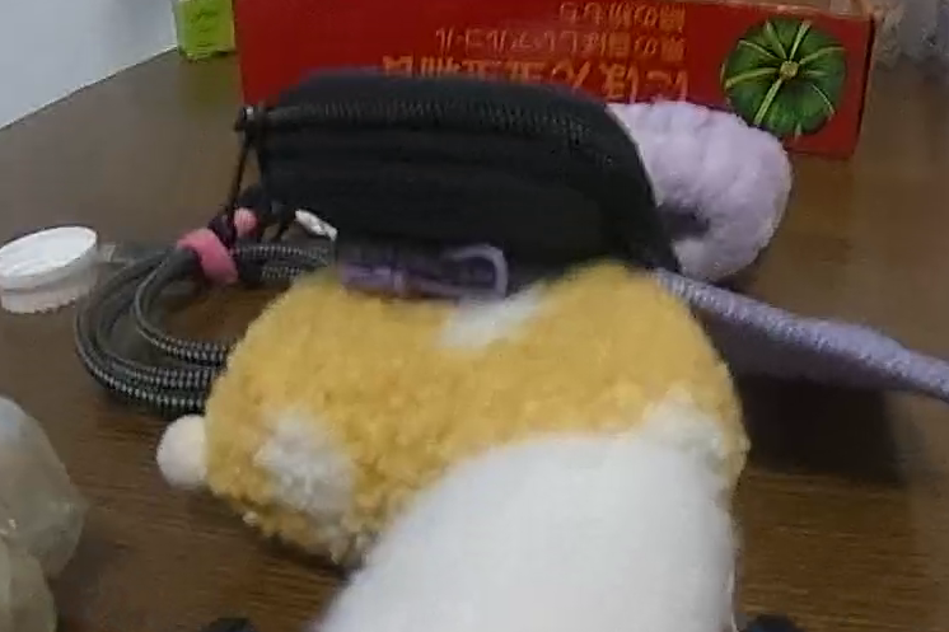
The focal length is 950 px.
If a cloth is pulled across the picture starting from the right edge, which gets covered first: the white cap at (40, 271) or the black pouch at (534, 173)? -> The black pouch
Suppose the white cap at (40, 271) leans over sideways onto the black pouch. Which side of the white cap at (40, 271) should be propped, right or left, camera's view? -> Right
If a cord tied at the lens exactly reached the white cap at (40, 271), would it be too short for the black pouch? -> No
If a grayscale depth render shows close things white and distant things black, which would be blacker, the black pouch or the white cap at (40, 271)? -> The white cap
